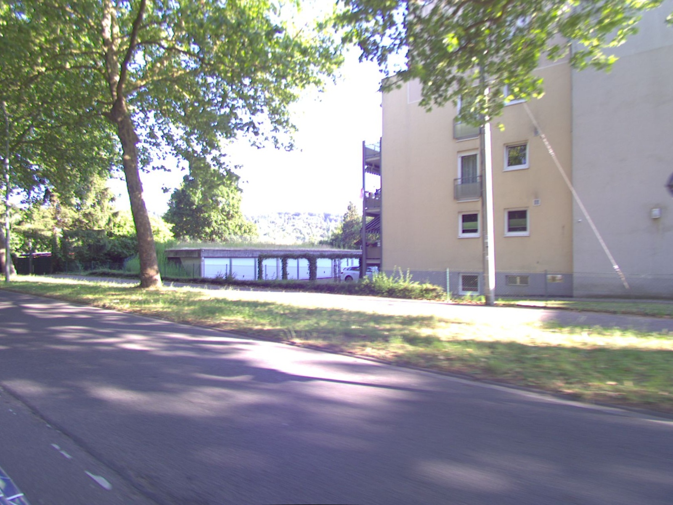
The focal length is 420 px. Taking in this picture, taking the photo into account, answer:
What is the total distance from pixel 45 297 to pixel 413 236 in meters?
15.6

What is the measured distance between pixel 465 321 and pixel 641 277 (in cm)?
931

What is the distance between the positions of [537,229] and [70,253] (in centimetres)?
3562

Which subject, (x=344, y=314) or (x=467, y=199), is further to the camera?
(x=467, y=199)

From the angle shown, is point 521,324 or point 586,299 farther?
point 586,299

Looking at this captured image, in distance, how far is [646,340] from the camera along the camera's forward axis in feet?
21.4

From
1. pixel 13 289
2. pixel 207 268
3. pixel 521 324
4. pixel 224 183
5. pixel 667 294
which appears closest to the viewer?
pixel 521 324

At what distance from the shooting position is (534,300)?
592 inches

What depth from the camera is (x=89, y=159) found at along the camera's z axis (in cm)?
2328

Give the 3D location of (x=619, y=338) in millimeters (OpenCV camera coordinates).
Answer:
(4262, 1267, 6599)

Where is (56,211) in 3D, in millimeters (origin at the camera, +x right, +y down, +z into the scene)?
(-25889, -3713, 37461)

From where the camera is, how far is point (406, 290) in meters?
15.5

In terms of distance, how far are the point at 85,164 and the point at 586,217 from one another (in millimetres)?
23237

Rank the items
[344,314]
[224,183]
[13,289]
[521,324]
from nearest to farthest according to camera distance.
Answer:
1. [521,324]
2. [344,314]
3. [224,183]
4. [13,289]

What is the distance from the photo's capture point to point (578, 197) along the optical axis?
1558 cm

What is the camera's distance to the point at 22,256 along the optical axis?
4458 cm

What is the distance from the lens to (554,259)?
17200mm

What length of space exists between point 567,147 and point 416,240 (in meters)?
7.26

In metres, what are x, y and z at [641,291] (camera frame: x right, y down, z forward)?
(10.07, 1.25, 14.50)

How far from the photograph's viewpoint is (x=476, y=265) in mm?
19027

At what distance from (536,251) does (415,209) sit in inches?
226

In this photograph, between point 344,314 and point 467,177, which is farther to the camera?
point 467,177

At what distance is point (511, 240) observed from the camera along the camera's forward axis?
59.5 feet
